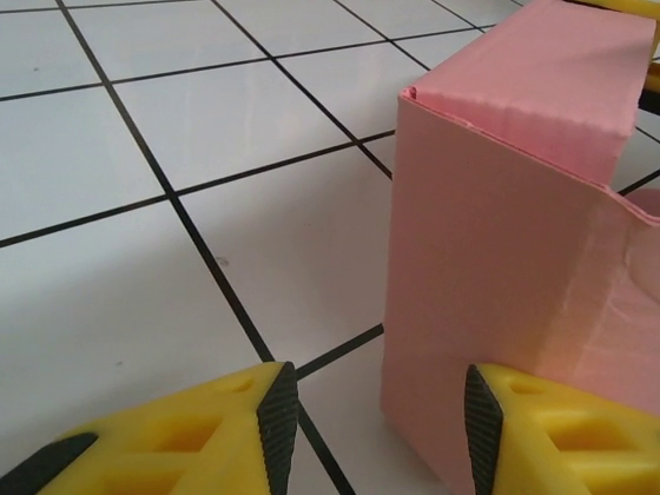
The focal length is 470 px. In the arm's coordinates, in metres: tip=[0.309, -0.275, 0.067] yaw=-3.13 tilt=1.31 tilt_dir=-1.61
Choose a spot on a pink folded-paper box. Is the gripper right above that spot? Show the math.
Pink folded-paper box: at (543, 274)
Spot straight below the gripper: (341, 486)
Gap right in the picture ≈ 0.020 m
Gap up in the picture ≈ 0.003 m
Picture right, in the arm's axes = (cos(yaw), sin(yaw)) = (cos(-3.13), sin(-3.13)) = (-1.000, -0.012)
Picture up, in the arm's axes = (-sin(yaw), cos(yaw)) = (0.012, -1.000)
Move = gap right × picture right + gap up × picture up = 0.020 × (-1.000, -0.012) + 0.003 × (0.012, -1.000) = (-0.020, -0.003) m
Target = tip + move = (0.309, -0.275) + (-0.020, -0.003) = (0.289, -0.278) m
Length of the move = √((-0.020)² + (-0.003)²) = 0.02022 m
Lined up (within 0.02 m)? 0.02022 ≥ 0.02, so no
